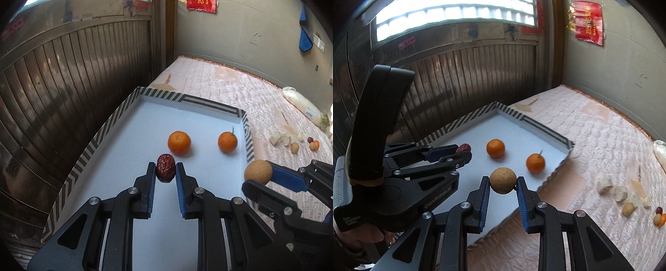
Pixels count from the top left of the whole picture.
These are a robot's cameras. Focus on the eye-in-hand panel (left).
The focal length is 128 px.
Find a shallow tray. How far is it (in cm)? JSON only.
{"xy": [100, 136], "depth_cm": 17.6}
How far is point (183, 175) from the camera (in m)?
0.097
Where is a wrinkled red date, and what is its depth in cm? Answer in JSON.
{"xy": [165, 168], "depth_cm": 11.6}
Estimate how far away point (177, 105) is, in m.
0.253
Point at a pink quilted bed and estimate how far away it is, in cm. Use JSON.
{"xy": [239, 90], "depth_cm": 33.6}
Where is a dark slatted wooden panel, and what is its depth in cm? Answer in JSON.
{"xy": [73, 83], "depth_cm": 20.9}
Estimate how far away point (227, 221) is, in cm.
6.1
